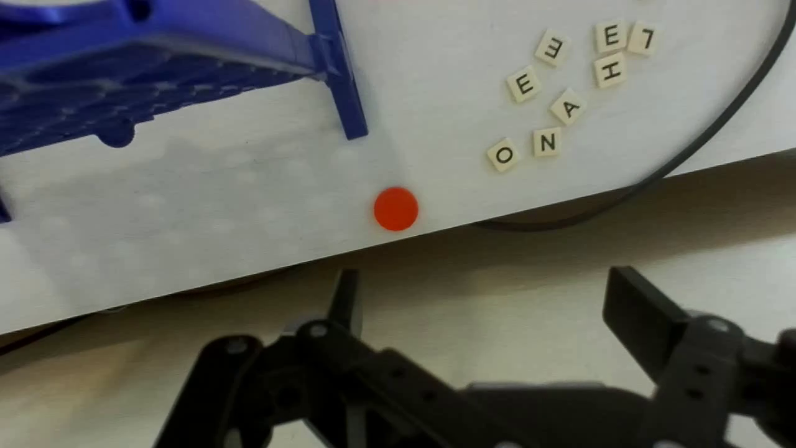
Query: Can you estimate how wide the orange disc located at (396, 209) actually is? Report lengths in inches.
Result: Around 1.2 inches.
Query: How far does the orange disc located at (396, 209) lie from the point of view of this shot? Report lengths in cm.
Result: Around 32.7 centimetres.
